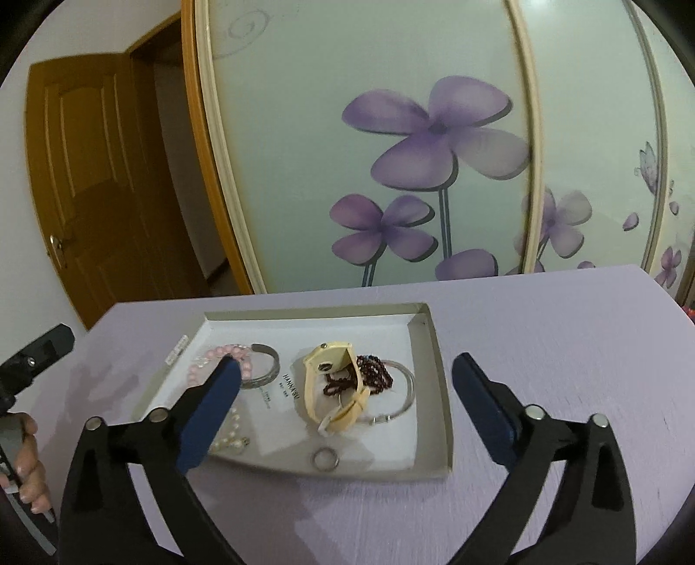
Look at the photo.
Does the point at 506,108 fall at a range of less than 1 metre from the camera? (Y/N) Y.
Does the point at 539,140 fall at a range of less than 1 metre from the camera? (Y/N) Y.
Does the point at 177,274 fall at a range of less than 4 metres from the camera? (Y/N) Y.
Does the point at 414,76 fall at a range of less than 0.2 metres from the camera? (Y/N) N.
Does the point at 507,184 fall at a range of less than 0.3 metres from the camera? (Y/N) N.
Does the point at 301,235 fall at a range of less than 0.4 metres from the camera? (Y/N) N.
